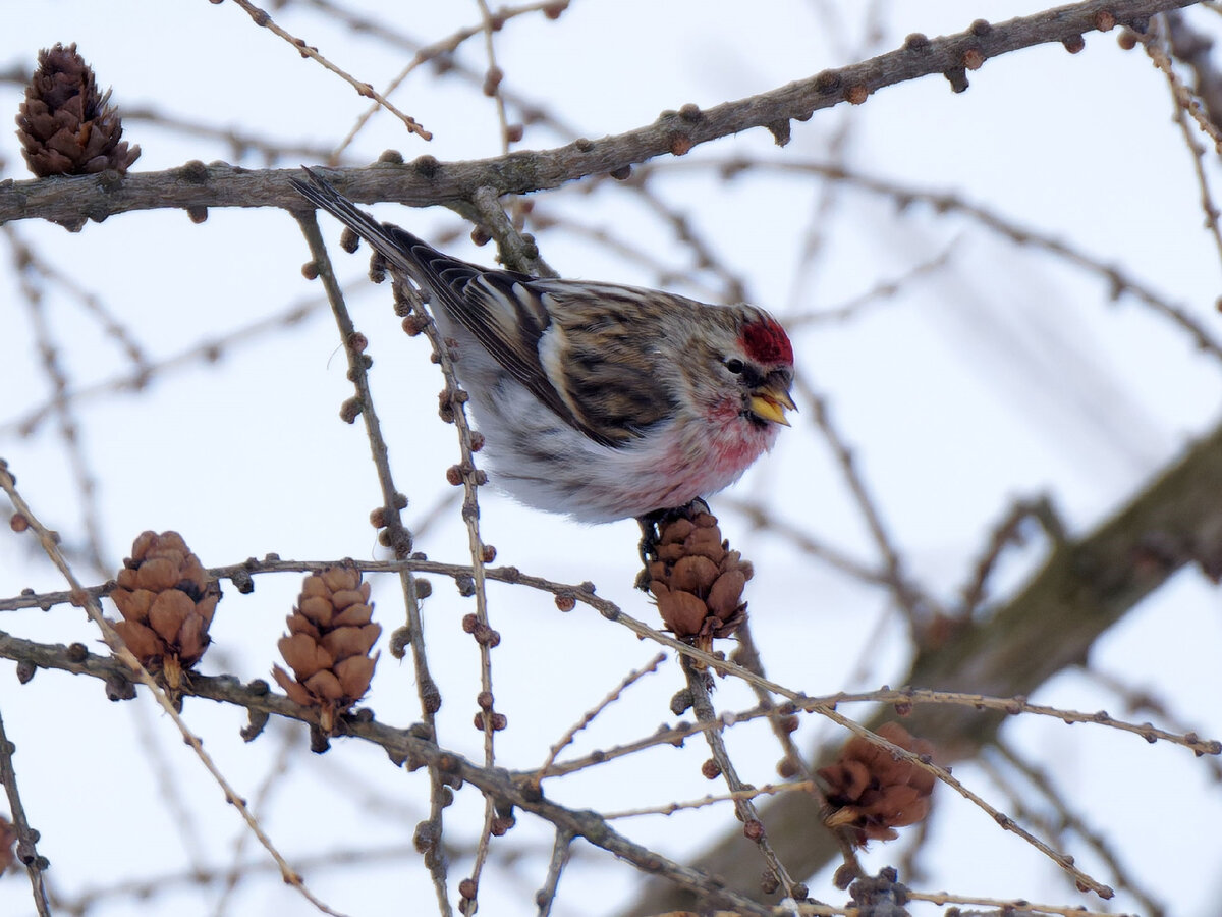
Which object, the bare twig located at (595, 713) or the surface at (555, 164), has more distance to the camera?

The surface at (555, 164) is deeper.

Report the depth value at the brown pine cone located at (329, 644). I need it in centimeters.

About 39.5 centimeters.

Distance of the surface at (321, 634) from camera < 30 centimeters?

No

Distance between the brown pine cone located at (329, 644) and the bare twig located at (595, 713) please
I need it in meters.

Estimated: 0.059 meters.

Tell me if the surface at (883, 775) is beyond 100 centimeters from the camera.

No

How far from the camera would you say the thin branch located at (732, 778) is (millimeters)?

Its depth is about 411 millimeters.

